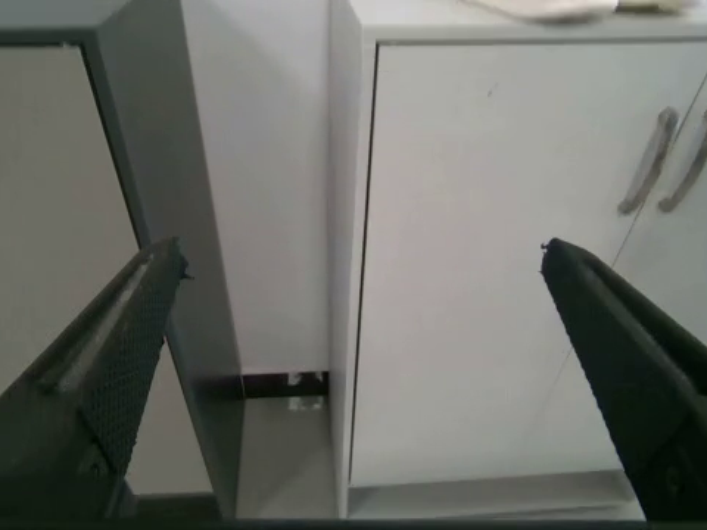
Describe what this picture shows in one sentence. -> Two dark gripper fingers reach into view in front of white and grey cabinets, with a narrow gap between the cabinets showing the wall and floor.
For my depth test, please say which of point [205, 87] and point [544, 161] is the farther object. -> point [205, 87]
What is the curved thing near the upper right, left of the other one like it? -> A door handle
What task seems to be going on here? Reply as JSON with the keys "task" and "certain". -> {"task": "possibly approaching a cabinet to open or close it", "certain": false}
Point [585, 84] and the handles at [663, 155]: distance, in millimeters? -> approx. 78 millimeters
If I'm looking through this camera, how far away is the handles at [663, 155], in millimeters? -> approx. 318 millimeters
